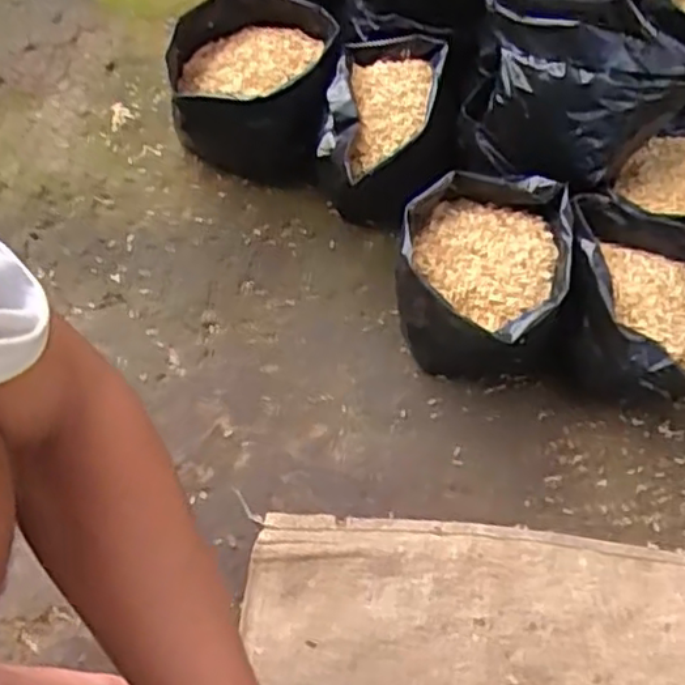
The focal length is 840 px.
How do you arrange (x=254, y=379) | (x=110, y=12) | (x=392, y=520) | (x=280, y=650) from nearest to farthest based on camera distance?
(x=280, y=650), (x=392, y=520), (x=254, y=379), (x=110, y=12)

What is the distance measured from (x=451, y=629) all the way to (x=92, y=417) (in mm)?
353

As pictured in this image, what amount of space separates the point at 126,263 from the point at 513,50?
41.4 cm

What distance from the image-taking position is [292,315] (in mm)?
797

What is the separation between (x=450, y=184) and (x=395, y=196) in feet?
0.230

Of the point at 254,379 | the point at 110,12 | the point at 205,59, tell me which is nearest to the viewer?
the point at 254,379

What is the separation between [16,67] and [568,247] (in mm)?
633

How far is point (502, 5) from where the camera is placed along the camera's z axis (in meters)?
0.769

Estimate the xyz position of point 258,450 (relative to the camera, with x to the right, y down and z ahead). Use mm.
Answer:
(-71, 91, 707)

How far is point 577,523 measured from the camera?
2.213ft

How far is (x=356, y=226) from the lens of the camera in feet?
2.781

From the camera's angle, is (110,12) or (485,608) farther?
(110,12)

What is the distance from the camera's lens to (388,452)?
28.10 inches

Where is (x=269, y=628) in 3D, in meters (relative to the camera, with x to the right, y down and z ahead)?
(-0.053, 0.208, 0.611)

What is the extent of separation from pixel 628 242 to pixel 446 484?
257 millimetres

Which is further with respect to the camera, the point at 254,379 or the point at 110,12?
the point at 110,12

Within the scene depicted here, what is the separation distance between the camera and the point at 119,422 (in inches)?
15.43

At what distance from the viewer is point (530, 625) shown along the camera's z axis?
624 millimetres

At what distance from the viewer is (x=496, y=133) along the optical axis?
774 millimetres

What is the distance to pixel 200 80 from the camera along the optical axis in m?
0.833

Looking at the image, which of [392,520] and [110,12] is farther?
[110,12]

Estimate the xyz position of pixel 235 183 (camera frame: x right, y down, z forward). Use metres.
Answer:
(-0.112, -0.167, 0.879)

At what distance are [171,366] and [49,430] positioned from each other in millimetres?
364
